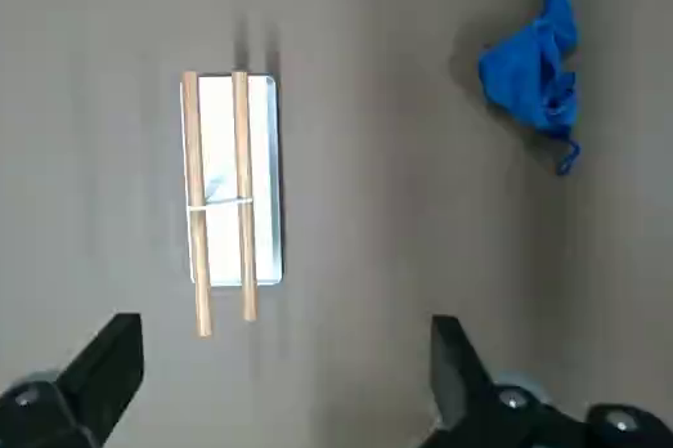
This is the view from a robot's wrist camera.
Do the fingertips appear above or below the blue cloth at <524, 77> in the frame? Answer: below
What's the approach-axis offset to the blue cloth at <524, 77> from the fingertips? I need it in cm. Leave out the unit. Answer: 37.9
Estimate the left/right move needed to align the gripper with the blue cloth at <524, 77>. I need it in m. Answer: right by 0.218
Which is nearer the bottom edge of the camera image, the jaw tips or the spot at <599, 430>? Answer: the spot at <599, 430>
